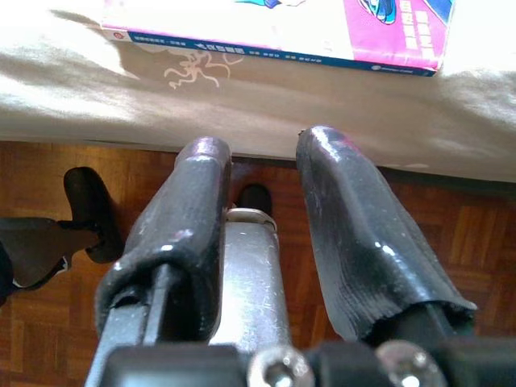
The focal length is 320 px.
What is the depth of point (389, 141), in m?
0.261
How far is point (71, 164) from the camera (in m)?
0.703
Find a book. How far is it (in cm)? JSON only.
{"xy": [274, 27], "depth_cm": 21.1}
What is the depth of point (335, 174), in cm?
6.9
